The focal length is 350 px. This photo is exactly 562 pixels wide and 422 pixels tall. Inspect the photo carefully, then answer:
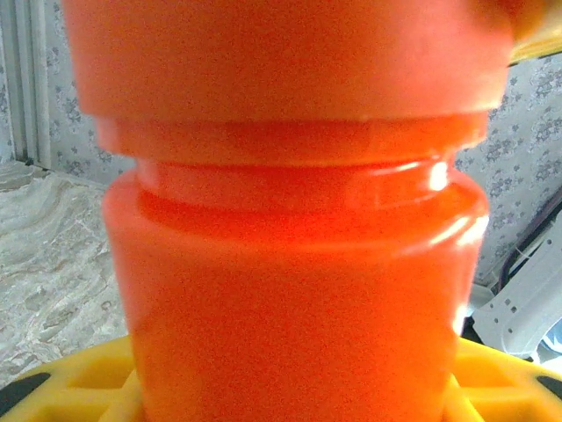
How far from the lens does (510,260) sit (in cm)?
76.6

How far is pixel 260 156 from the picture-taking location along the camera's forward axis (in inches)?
1.74

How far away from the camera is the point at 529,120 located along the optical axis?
23.86 inches

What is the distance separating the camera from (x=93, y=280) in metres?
0.47

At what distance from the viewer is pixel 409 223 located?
1.93 inches

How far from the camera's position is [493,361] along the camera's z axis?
0.07m

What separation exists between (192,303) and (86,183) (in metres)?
0.67

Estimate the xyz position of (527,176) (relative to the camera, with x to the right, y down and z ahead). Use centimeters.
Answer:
(47.3, -6.9, 66.7)

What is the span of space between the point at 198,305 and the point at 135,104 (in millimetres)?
28

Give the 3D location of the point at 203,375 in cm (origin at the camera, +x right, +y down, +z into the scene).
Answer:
(-1.2, 2.5, 5.1)

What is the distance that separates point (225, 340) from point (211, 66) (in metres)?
0.04

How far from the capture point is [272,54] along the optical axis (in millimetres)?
40

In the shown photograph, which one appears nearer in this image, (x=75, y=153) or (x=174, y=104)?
(x=174, y=104)

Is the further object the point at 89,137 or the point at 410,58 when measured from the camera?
the point at 89,137

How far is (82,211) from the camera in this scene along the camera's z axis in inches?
21.99

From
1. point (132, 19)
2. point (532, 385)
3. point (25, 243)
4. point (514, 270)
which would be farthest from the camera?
point (514, 270)

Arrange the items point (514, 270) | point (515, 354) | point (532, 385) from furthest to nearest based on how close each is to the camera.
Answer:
point (514, 270), point (515, 354), point (532, 385)

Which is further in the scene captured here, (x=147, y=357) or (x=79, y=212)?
(x=79, y=212)

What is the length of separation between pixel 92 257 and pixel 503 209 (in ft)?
2.52

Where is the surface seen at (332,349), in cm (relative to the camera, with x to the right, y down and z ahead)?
(0.7, 1.9, 4.8)

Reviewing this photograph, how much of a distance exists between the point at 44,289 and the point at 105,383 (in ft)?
1.51

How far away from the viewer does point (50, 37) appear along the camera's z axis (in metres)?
0.54
